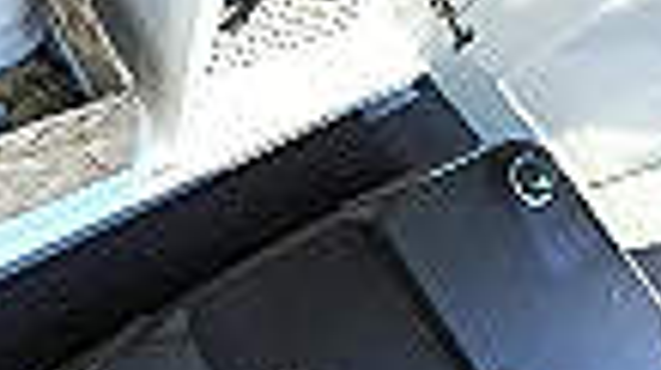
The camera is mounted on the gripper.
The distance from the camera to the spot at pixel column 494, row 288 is 53 cm.
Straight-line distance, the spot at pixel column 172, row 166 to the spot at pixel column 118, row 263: 14 cm.
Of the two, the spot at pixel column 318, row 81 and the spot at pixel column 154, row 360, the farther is the spot at pixel column 318, row 81.
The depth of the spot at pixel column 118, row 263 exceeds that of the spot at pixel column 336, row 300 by 16 cm.
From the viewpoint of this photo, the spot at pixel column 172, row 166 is 68 cm away.
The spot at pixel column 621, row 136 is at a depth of 65 cm.
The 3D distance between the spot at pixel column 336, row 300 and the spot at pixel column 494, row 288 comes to 16 cm.
